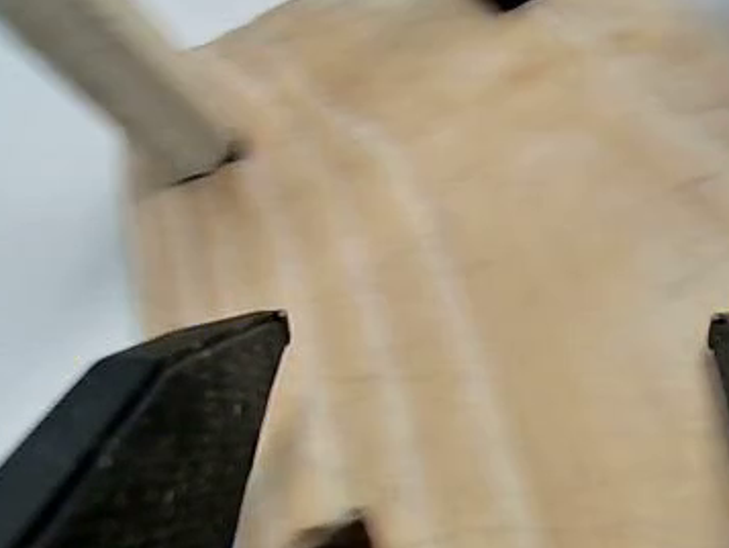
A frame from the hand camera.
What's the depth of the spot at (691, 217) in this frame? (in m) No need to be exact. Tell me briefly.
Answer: The estimated depth of the spot at (691, 217) from the camera is 0.11 m.
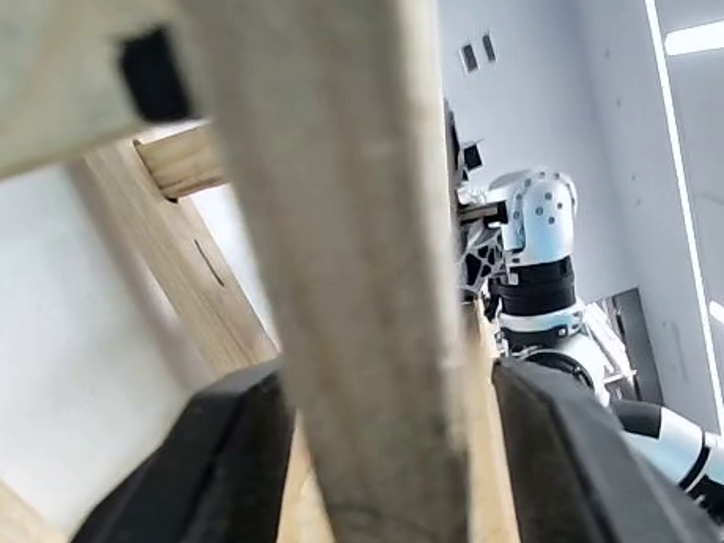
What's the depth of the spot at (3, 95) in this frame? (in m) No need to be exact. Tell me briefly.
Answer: The estimated depth of the spot at (3, 95) from the camera is 0.07 m.
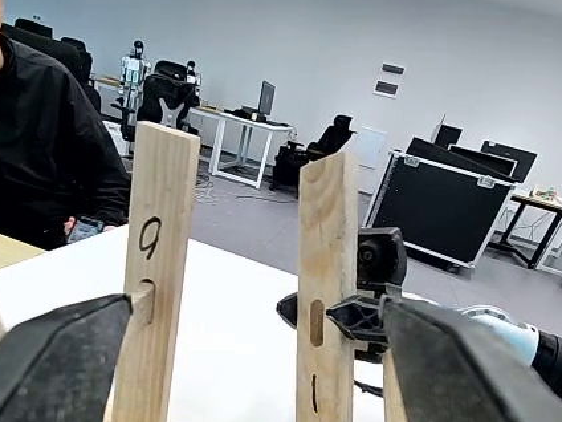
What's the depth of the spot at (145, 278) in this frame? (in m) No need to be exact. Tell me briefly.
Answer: The estimated depth of the spot at (145, 278) from the camera is 0.24 m.
